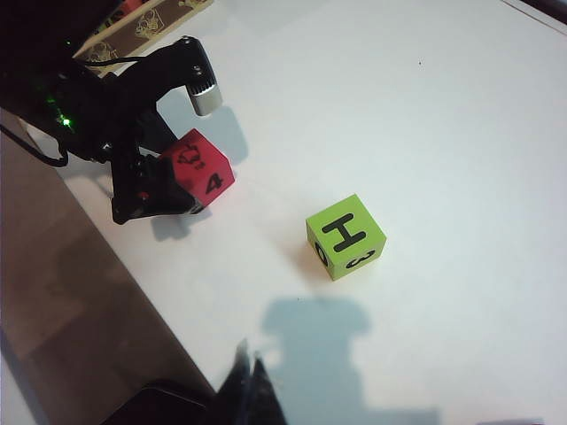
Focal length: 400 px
The distance separating the drawing at (189, 154) and the patterned box at (146, 23) is roughly 23 centimetres.
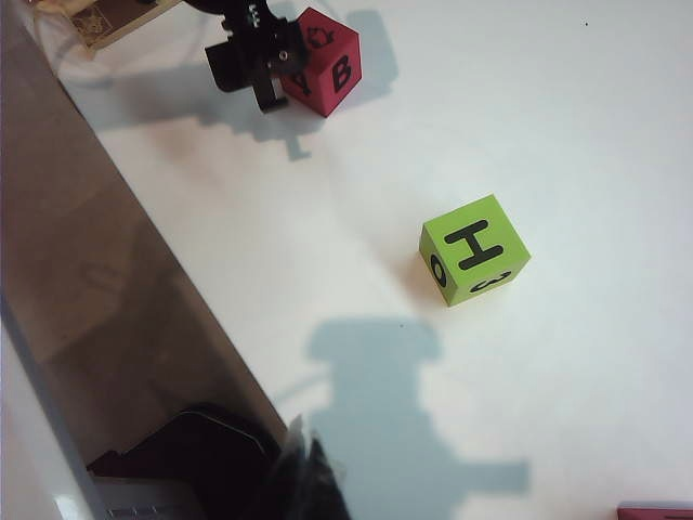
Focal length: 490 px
The distance separating the spot at (218, 373) and the red block at (326, 60) is roughly 88 centimetres.
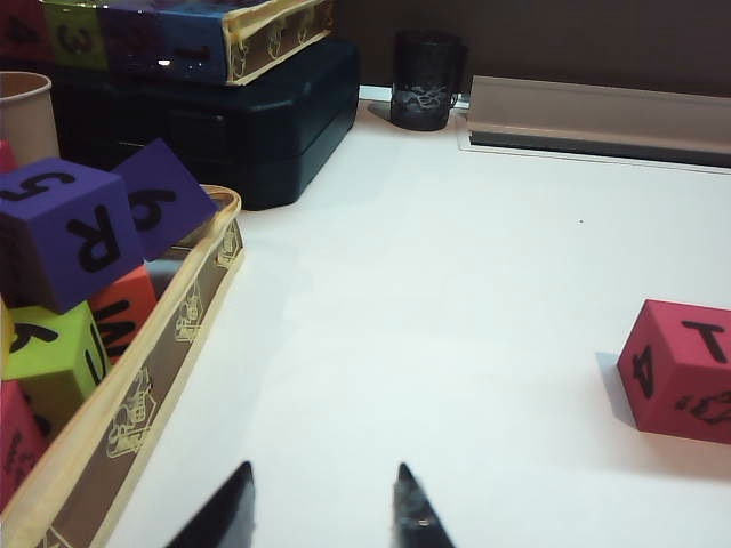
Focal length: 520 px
The distance separating the spot at (527, 219) and the yellow-edged tray at (138, 412) is roughly 35 centimetres.
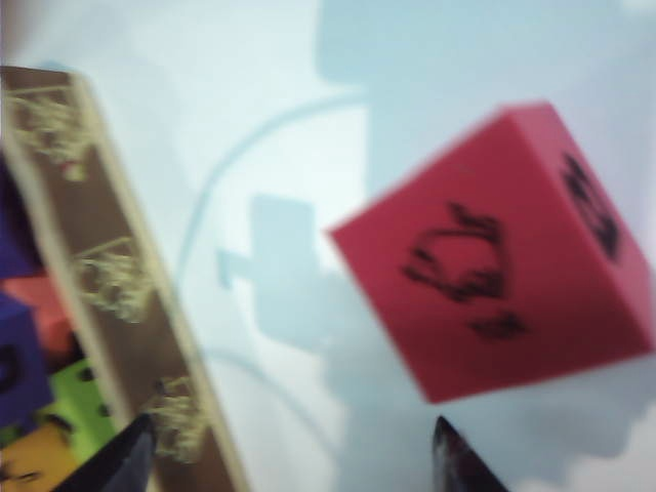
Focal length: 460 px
The distance separating the red block at (502, 278) and the spot at (476, 118) is roughly 6 centimetres.
